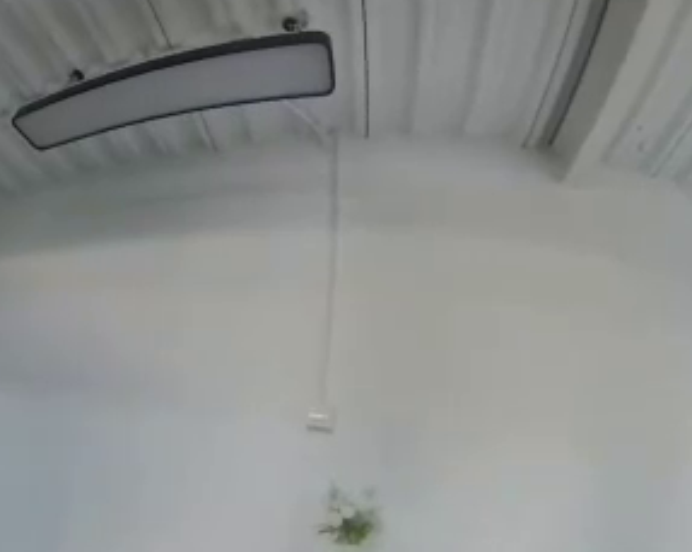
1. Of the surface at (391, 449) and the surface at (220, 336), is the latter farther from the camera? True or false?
true
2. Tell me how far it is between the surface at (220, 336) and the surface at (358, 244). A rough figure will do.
0.6 meters
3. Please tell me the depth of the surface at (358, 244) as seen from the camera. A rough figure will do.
1.4 meters
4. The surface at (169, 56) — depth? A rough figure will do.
1.0 meters
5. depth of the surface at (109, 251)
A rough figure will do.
1.5 meters
